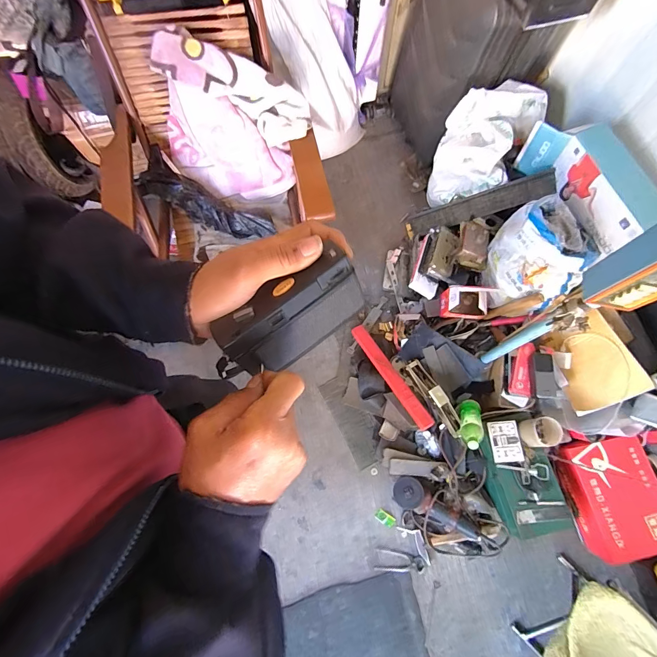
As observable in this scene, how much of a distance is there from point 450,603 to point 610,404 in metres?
0.760

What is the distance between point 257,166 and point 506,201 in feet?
2.599

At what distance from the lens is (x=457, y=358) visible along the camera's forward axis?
1.198m

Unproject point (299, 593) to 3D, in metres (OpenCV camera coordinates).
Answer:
(-0.088, 0.806, 1.109)

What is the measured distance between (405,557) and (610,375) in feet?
2.696

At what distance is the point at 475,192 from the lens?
1.236 metres

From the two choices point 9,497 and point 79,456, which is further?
point 79,456

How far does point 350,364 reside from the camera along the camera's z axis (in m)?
1.294

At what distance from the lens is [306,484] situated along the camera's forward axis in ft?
4.010

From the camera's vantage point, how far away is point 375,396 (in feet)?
4.089

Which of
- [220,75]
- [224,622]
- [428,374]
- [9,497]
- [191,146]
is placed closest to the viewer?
[9,497]

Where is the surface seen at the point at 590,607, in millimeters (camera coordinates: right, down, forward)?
(652, 694, 909)

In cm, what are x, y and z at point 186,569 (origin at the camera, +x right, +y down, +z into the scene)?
(-9.4, 16.0, 24.3)

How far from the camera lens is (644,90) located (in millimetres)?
932

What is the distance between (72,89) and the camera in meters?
0.990

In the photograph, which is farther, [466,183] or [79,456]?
[466,183]

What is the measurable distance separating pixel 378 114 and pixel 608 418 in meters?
1.406

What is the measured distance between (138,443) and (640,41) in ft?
4.540

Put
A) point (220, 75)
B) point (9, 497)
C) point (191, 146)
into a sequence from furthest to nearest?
point (191, 146)
point (220, 75)
point (9, 497)

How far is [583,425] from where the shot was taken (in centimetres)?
106.3

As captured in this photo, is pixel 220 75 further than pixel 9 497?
Yes

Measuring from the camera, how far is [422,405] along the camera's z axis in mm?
1188

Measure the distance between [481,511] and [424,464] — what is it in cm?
20.8
